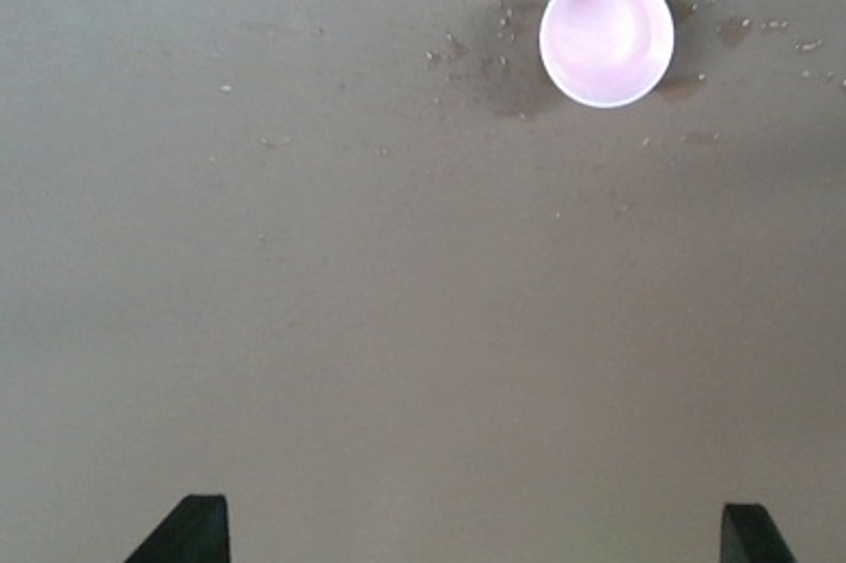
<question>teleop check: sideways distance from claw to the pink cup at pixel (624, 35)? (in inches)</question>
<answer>I'd say 2.6 in to the right.</answer>
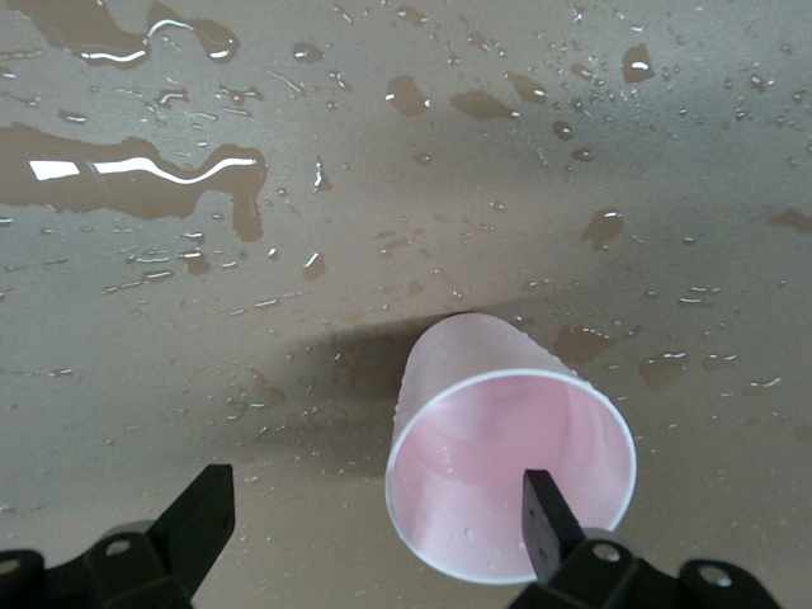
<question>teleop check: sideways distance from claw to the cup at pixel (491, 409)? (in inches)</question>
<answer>I'd say 1.8 in to the right.</answer>
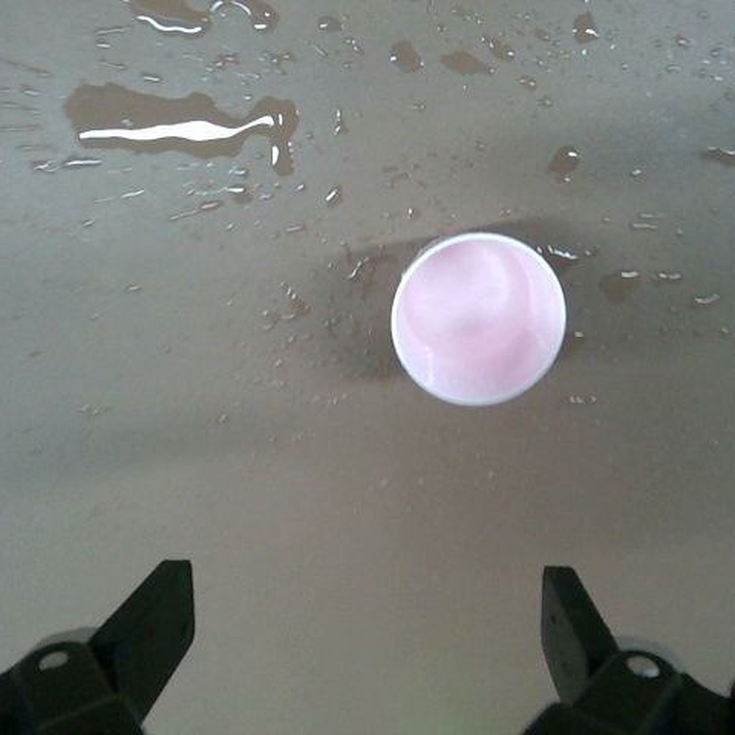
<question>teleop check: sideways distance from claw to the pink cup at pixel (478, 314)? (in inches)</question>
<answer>I'd say 1.9 in to the right.</answer>
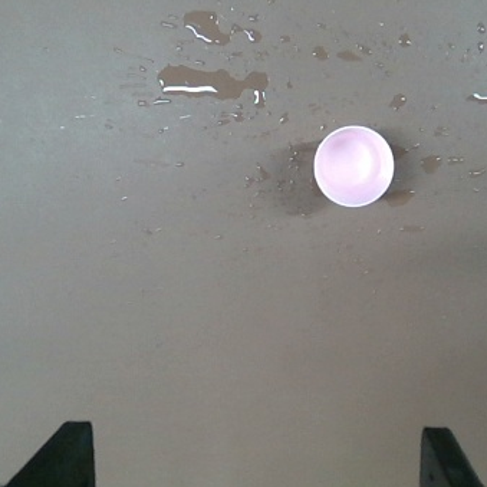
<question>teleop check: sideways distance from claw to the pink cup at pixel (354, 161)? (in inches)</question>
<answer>I'd say 2.9 in to the right.</answer>
